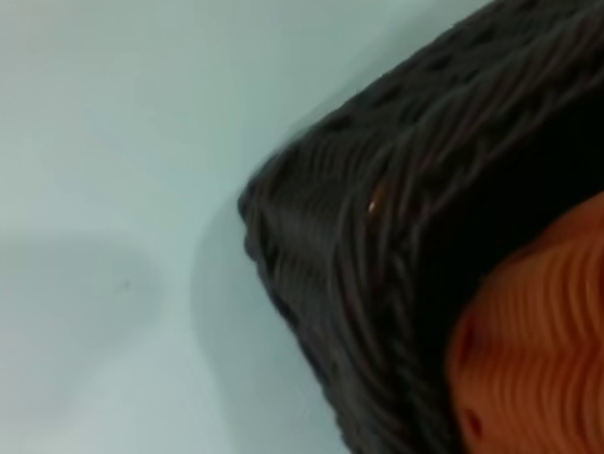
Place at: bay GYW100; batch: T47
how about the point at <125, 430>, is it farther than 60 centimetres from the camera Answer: nope
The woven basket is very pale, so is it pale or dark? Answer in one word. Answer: Dark
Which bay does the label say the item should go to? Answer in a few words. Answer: Bay GYW100
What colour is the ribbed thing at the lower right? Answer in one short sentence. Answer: The ribbed thing is orange.
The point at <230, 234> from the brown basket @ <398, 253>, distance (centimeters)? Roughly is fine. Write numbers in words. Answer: nine centimetres
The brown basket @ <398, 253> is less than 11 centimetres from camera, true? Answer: nope
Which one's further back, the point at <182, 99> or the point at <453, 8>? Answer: the point at <453, 8>
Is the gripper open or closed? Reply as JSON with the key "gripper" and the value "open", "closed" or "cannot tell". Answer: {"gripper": "cannot tell"}
